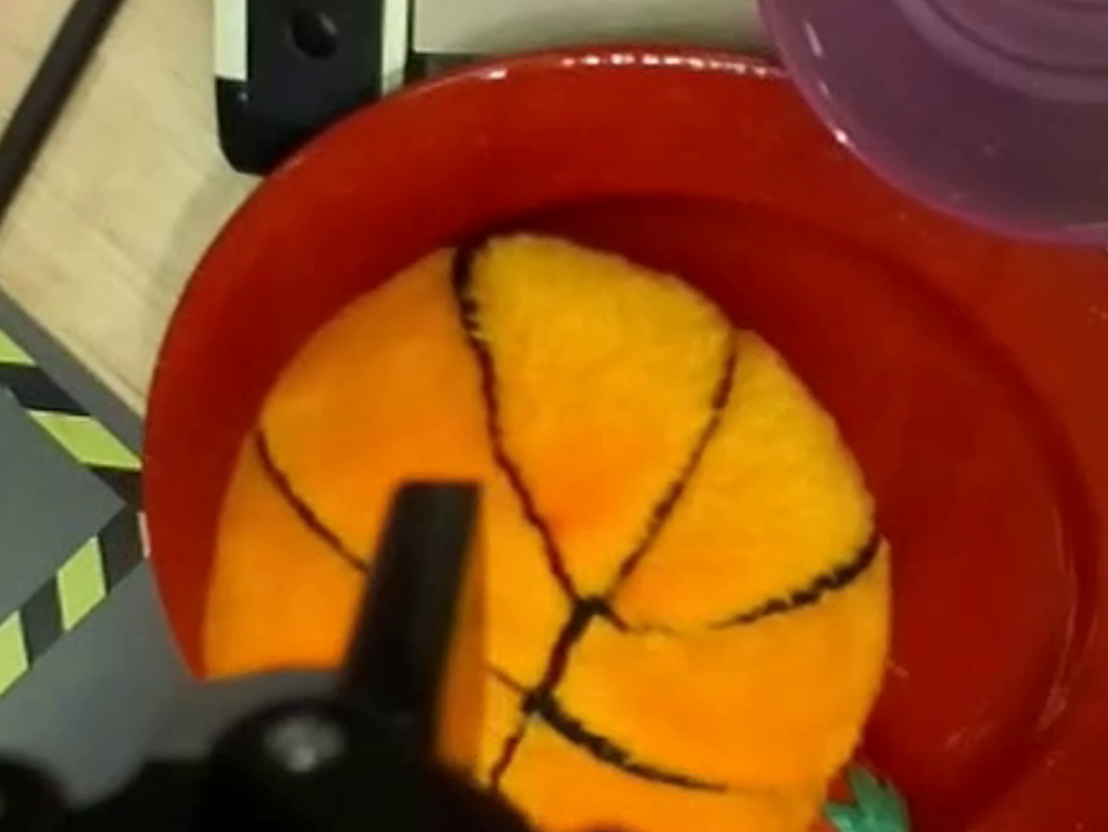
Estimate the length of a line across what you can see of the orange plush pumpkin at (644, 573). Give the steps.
Actual size ≈ 13.7 cm
Opposite edges: (269, 395), (883, 686)
Size in pixels = √((883 - 269)² + (686 - 395)²) = 679 px
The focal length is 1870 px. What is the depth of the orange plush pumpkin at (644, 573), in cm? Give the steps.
Distance = focal length · actual size / size in pixels = 1870 · 13.7 / 679 = 37.7 cm
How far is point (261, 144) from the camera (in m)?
0.413
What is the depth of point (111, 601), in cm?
189.0
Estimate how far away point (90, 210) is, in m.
0.447
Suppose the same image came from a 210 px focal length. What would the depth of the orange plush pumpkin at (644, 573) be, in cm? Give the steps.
Distance = focal length · actual size / size in pixels = 210 · 13.7 / 679 = 4.2 cm
